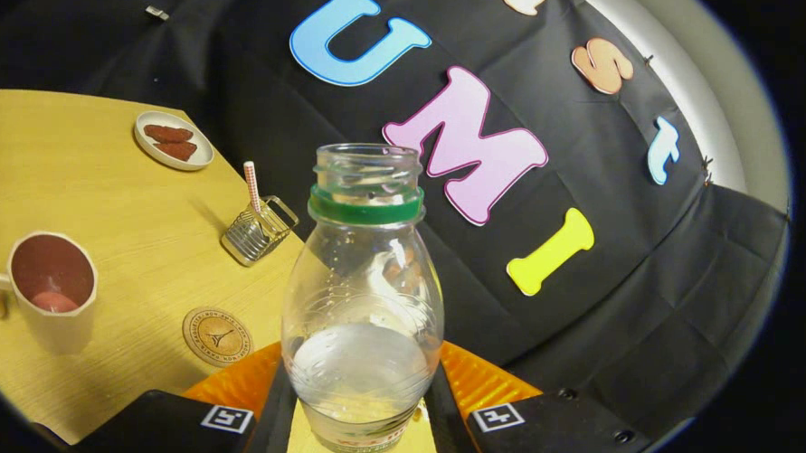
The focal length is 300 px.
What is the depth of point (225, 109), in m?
0.683
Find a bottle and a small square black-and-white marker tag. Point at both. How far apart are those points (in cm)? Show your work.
Bottle: pixel (362, 306), depth ≈ 8.9 cm
Small square black-and-white marker tag: pixel (227, 418), depth ≈ 6.4 cm
Gap in the image plane ≈ 5.7 cm
Depth gap = 8.9 - 6.4 = 2.5 cm
Total distance = √(gap in the image plane² + depth gap²) = √(5.7² + 2.5²) = 6.2 cm
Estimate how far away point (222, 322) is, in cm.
33.4
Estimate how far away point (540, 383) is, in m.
0.658
